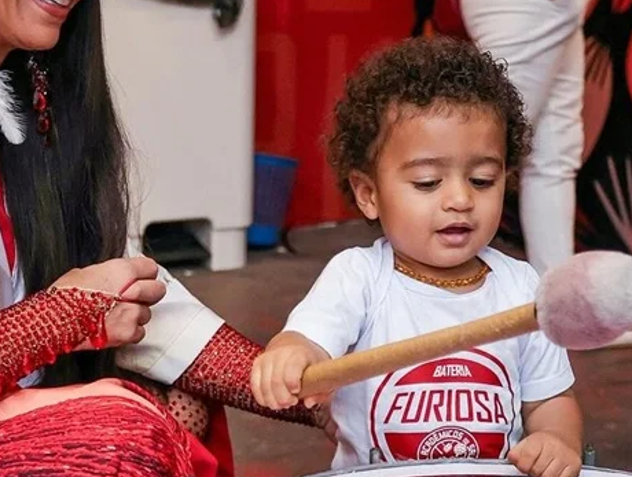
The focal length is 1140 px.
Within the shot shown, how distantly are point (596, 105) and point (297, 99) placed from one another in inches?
37.8

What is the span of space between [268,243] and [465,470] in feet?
7.76

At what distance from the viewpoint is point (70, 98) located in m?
1.34

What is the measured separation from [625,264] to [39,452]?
57 cm

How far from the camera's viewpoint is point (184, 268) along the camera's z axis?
10.3ft

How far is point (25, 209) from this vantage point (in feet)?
4.20

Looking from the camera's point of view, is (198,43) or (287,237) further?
(287,237)

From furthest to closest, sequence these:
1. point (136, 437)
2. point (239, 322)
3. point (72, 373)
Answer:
1. point (239, 322)
2. point (72, 373)
3. point (136, 437)

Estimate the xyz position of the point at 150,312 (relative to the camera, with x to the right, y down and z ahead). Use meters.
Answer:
(-0.18, 0.08, 1.24)

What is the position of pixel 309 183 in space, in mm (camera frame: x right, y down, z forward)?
(-19, -173, 3577)

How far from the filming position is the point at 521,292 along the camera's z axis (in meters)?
1.22

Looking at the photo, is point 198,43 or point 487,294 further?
point 198,43

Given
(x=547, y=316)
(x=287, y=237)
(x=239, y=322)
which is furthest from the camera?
(x=287, y=237)

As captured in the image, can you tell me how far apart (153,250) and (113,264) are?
6.59 ft

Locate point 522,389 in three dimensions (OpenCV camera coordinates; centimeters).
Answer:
(22, 16, 123)

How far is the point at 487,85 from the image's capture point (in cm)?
120

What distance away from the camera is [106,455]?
1059mm

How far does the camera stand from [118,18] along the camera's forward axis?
9.32ft

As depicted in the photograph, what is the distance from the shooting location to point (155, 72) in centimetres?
291

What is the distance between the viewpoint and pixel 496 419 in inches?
46.0

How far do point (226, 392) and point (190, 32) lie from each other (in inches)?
68.6

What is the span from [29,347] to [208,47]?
6.38 ft

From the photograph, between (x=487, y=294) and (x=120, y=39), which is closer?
(x=487, y=294)
